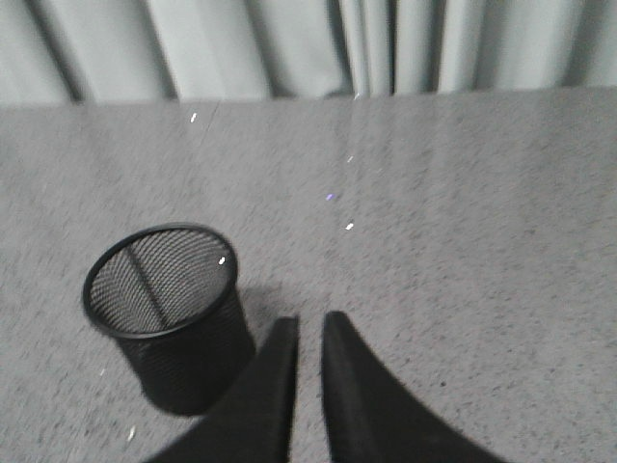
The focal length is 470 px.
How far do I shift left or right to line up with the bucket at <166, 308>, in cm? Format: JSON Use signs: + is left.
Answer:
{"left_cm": 10.5}
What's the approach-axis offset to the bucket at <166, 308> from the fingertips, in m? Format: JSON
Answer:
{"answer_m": 0.207}
